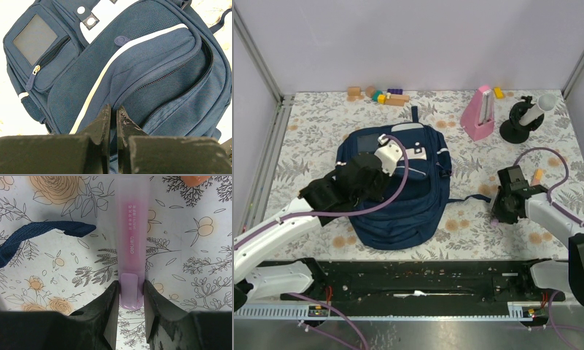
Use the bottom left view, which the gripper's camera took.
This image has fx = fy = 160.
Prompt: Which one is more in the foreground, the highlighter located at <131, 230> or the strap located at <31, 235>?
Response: The highlighter

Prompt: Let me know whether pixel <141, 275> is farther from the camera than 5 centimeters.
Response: Yes

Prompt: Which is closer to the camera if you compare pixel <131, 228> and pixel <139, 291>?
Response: Pixel <131, 228>

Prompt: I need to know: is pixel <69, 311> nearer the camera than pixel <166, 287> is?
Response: No

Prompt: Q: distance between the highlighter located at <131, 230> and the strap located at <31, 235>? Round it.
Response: 9 centimeters

